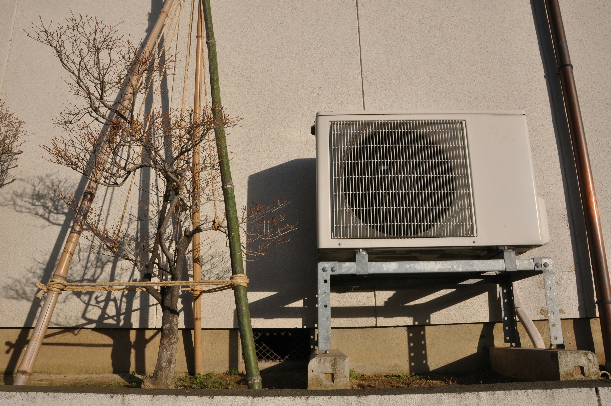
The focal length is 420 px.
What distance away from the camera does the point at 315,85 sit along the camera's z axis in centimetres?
322

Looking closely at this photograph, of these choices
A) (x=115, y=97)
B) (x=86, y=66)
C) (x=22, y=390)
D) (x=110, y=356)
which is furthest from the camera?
(x=115, y=97)

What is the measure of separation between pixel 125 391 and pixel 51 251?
1.56 m

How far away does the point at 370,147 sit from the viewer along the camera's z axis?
7.46ft

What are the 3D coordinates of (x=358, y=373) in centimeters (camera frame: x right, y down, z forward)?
(33, 107, 267)

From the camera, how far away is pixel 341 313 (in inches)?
109

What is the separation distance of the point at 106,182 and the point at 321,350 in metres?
1.49

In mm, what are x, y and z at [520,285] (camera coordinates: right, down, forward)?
(1417, 543, 2803)

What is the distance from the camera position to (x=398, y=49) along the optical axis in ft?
10.8

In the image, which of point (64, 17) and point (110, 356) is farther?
point (64, 17)

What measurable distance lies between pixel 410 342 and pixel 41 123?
3.13 m

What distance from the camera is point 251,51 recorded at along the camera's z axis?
3324mm

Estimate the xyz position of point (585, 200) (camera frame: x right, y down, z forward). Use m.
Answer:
(1.88, -0.02, 2.85)

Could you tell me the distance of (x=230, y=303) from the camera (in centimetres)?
280

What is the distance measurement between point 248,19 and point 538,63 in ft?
7.46

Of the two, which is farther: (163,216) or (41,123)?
(41,123)

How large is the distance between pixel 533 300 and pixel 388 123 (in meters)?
1.57

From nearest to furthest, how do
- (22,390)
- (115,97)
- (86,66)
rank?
(22,390)
(86,66)
(115,97)

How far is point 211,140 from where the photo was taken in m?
2.49

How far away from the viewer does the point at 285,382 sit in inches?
101

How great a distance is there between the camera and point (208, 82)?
3309 millimetres

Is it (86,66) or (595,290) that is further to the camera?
(595,290)

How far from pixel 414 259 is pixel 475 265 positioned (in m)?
0.46
